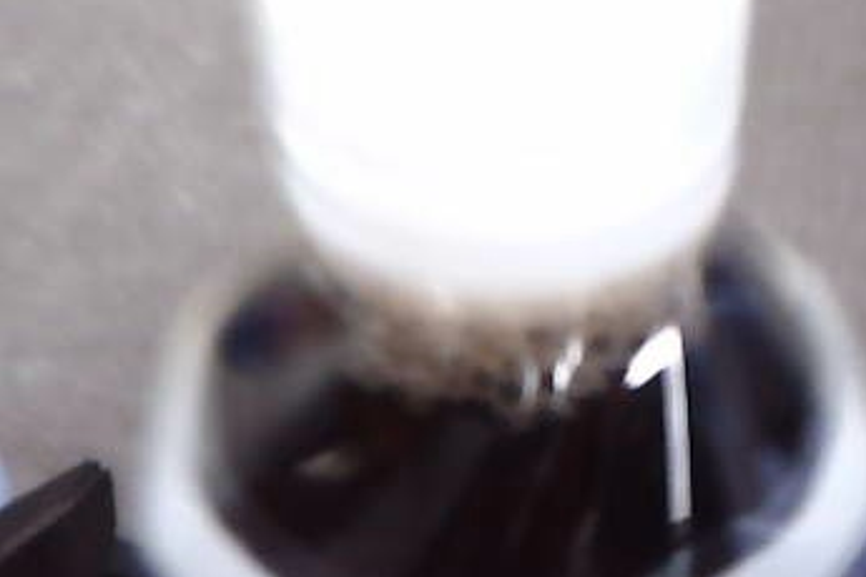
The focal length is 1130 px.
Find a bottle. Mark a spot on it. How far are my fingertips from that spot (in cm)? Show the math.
Where the fingertips would meet: at (508, 493), depth ~ 12.3 cm
Bottle: at (520, 500), depth ~ 7.6 cm
Ahead = object depth - fingertip depth = 7.6 - 12.3 = -4.7 cm
Right of the fingertips ~ 0.0 cm
Down from the fingertips ~ -1.1 cm
Total distance = sqrt(ahead**2 + right**2 + down**2) = sqrt((-4.7)**2 + 0.0**2 + (-1.1)**2) = 4.8 cm
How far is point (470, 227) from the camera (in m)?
0.29
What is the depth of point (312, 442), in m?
0.08
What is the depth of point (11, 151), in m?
0.40
